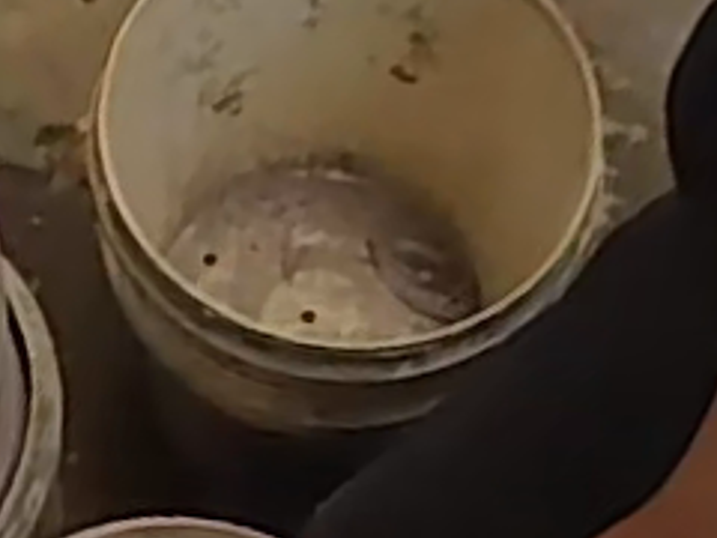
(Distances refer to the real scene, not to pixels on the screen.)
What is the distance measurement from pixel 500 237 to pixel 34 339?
49.8 centimetres

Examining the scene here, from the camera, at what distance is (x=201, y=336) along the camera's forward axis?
3.380ft

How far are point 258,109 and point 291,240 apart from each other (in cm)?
15.5

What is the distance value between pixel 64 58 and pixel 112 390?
354mm

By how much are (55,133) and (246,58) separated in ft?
1.263

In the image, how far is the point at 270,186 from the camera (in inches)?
57.10

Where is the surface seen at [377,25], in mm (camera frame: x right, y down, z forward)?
(14, -180, 1243)

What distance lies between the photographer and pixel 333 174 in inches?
57.46

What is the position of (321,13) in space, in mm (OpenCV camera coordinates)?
(-27, -187, 1226)

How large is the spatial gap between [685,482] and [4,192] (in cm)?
120.2

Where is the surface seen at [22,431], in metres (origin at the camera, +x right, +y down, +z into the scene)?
(-0.206, 0.100, 1.020)

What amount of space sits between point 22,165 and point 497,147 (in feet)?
1.531

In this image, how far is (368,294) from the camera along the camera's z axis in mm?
1429

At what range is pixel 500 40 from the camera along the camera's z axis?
1.245m

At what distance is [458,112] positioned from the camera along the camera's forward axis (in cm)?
133.4

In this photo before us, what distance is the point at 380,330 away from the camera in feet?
4.636

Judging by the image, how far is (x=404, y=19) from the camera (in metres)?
1.233

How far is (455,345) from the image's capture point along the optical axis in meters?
1.017
